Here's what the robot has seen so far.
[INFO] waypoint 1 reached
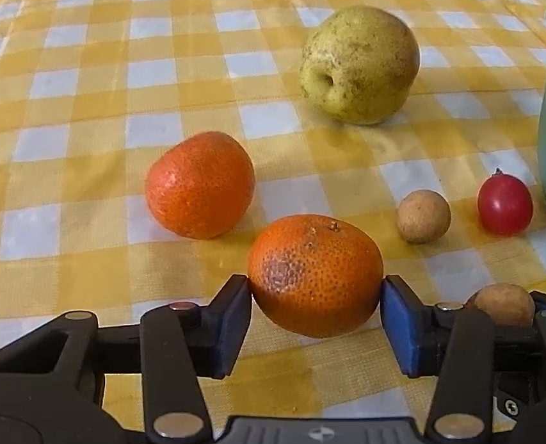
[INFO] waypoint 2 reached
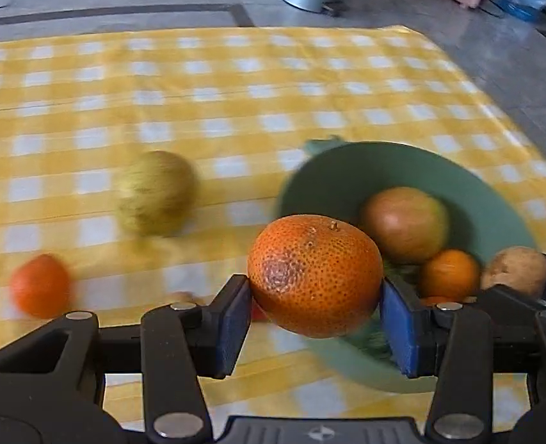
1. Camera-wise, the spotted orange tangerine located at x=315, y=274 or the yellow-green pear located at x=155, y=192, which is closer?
the spotted orange tangerine
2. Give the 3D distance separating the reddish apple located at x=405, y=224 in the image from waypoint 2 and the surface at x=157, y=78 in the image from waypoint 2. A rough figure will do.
32 cm
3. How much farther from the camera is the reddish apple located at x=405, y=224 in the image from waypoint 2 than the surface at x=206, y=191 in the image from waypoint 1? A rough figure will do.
16 cm
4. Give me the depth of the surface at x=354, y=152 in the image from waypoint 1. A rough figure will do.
24 cm
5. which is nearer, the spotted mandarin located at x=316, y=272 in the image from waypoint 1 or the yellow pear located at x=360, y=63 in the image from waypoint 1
the spotted mandarin
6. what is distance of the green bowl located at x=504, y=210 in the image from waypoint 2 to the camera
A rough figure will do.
34 cm
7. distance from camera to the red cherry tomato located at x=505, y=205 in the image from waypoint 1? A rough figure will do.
20 cm
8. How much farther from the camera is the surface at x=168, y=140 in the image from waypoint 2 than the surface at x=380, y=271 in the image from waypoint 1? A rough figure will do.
29 cm
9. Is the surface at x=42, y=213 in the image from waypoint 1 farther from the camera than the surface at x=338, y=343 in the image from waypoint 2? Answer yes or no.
no
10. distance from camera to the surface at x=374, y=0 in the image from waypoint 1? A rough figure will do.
36 cm
